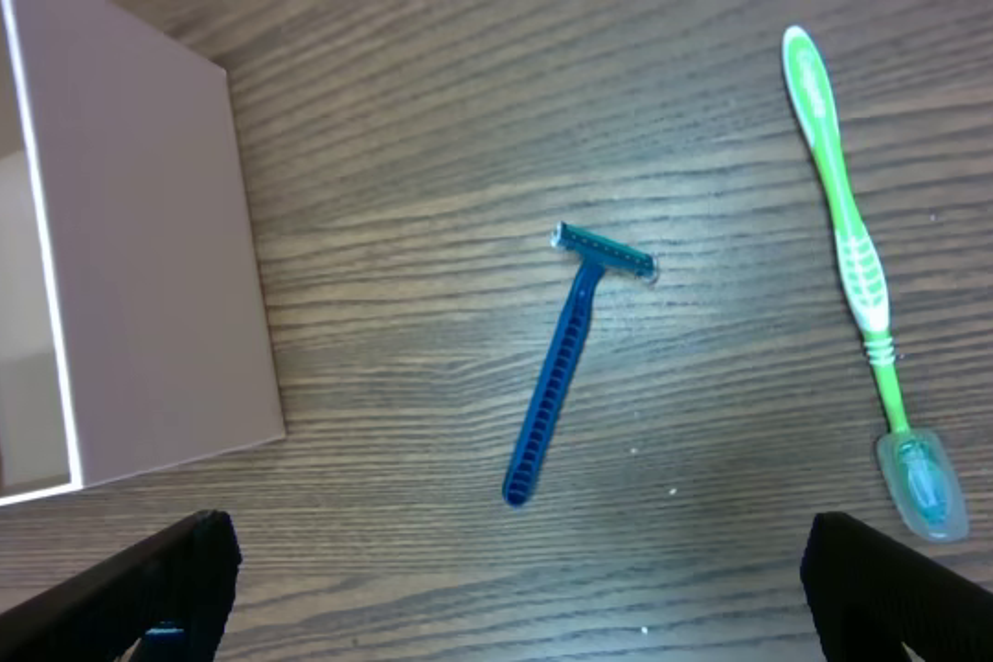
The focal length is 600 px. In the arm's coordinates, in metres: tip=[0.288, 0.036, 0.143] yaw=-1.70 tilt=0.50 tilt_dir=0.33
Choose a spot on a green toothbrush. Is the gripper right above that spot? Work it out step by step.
Green toothbrush: at (911, 453)
Going straight down, the gripper lands at: (602, 421)
Gap right in the picture ~ 0.105 m
Gap up in the picture ~ -0.004 m
Picture right, in the arm's axes = (cos(yaw), sin(yaw)) = (cos(-1.70), sin(-1.70)) = (-0.129, -0.992)
Picture up, in the arm's axes = (-sin(yaw), cos(yaw)) = (0.992, -0.129)
Move = gap right * picture right + gap up * picture up = 0.105 * (-0.129, -0.992) + (-0.004) * (0.992, -0.129) = (-0.018, -0.104) m
New position = tip + move = (0.288, 0.036) + (-0.018, -0.104) = (0.270, -0.068) m
Length of the move = sqrt((-0.018)**2 + (-0.104)**2) = 0.106 m
Lined up (within 0.02 m)? 0.106 >= 0.02, so no
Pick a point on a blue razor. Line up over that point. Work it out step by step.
Blue razor: at (604, 254)
Going straight down, the gripper lands at: (602, 421)
Gap right in the picture ~ 0.000 m
Gap up in the picture ~ 0.067 m
Picture right, in the arm's axes = (cos(yaw), sin(yaw)) = (cos(-1.70), sin(-1.70)) = (-0.129, -0.992)
Picture up, in the arm's axes = (-sin(yaw), cos(yaw)) = (0.992, -0.129)
Move = gap right * picture right + gap up * picture up = 0.000 * (-0.129, -0.992) + 0.067 * (0.992, -0.129) = (0.066, -0.009) m
New position = tip + move = (0.288, 0.036) + (0.066, -0.009) = (0.354, 0.027) m
Length of the move = sqrt(0.066**2 + (-0.009)**2) = 0.067 m
Lined up to begin with (within 0.02 m)? 0.067 >= 0.02, so no
